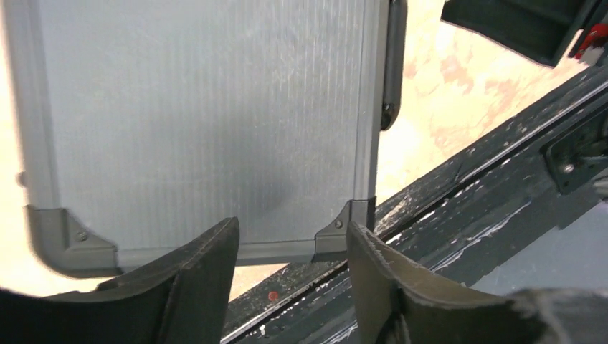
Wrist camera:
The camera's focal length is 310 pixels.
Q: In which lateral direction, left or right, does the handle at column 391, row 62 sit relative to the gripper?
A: right
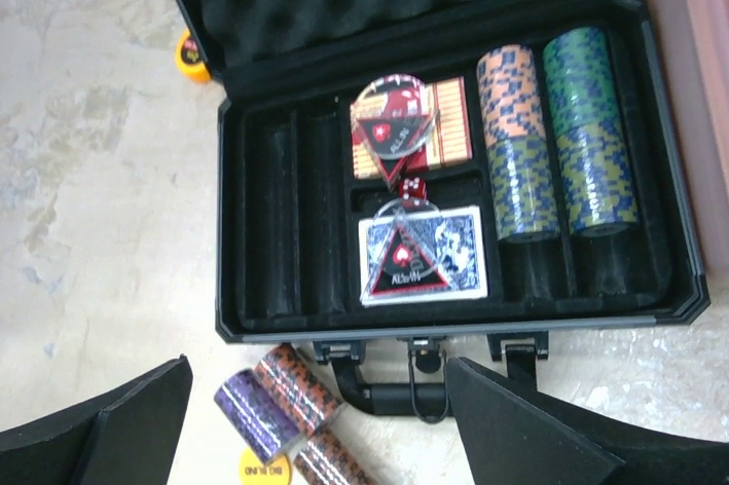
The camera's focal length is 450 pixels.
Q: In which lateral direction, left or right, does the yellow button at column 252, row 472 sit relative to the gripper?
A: left
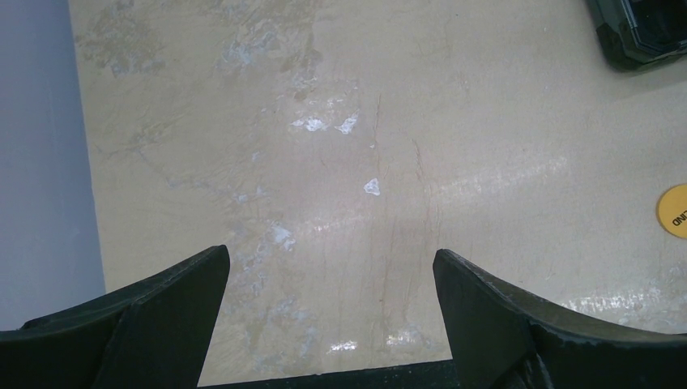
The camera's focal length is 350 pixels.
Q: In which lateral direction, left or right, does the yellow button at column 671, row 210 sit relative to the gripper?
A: right
